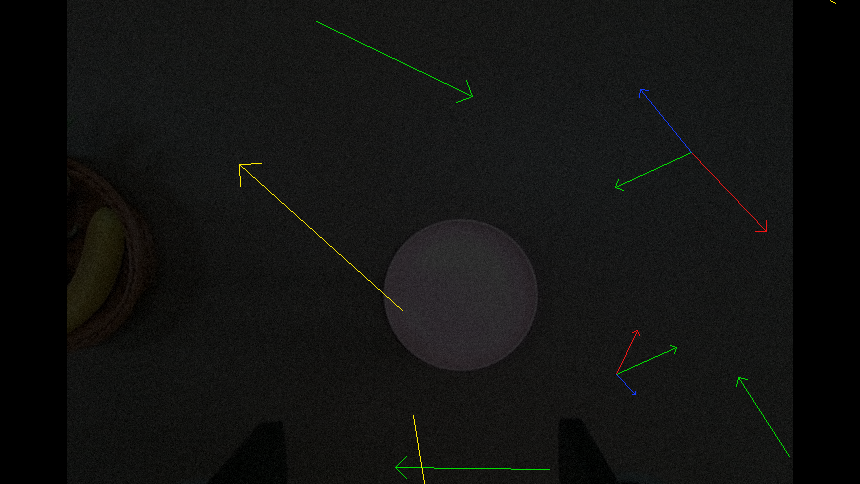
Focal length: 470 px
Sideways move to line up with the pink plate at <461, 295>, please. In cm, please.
2.6 right

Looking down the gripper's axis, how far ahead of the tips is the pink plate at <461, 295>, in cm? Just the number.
44.1

